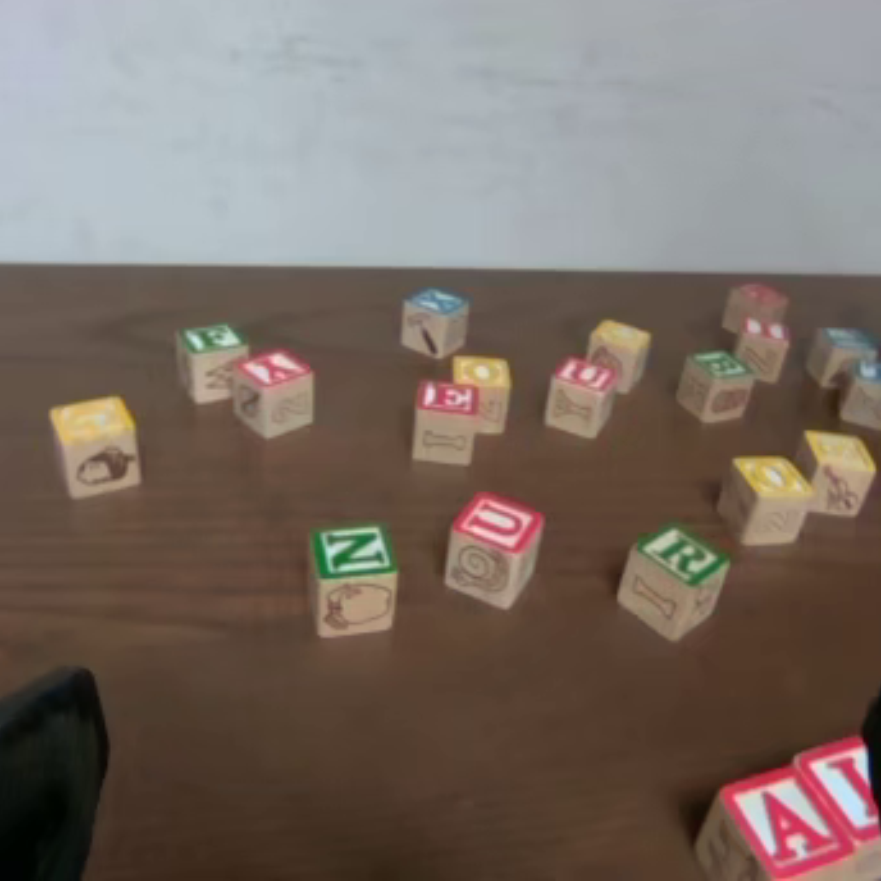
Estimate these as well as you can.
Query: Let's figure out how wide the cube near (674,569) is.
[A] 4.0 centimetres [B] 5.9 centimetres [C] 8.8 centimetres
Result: [A] 4.0 centimetres
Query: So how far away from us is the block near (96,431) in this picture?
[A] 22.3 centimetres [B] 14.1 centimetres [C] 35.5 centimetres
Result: [C] 35.5 centimetres
